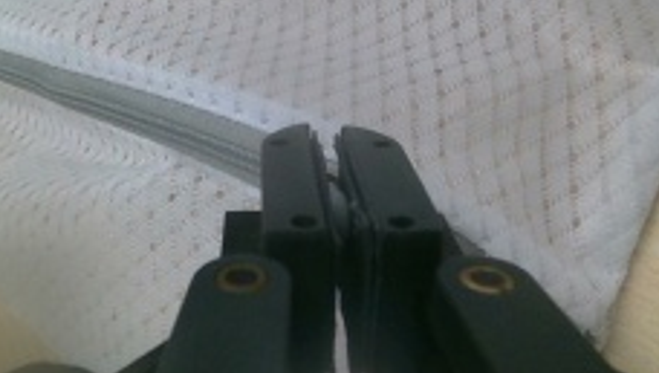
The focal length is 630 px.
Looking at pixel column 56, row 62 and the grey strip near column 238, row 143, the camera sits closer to the grey strip near column 238, row 143.
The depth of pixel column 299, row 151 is 95 mm.
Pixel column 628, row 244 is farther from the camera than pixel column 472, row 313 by 49 mm.
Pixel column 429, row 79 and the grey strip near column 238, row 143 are 49 mm apart.
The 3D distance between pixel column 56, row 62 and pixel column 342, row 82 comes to 89 mm.
